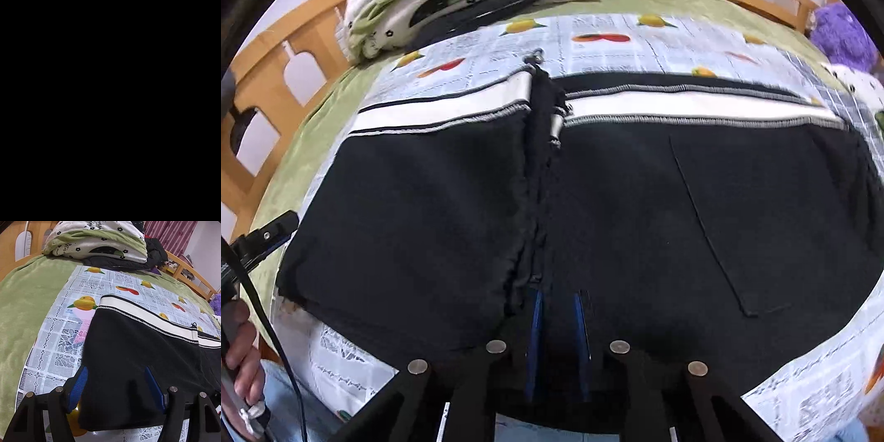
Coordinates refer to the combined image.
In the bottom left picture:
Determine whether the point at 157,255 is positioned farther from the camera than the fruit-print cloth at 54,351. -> yes
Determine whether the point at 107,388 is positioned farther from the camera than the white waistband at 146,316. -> no
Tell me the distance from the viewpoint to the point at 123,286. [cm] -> 38.2 centimetres
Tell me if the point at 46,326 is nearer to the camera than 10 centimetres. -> no
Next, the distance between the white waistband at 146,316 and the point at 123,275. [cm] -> 29.7 centimetres
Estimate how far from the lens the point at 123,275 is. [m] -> 0.441 metres
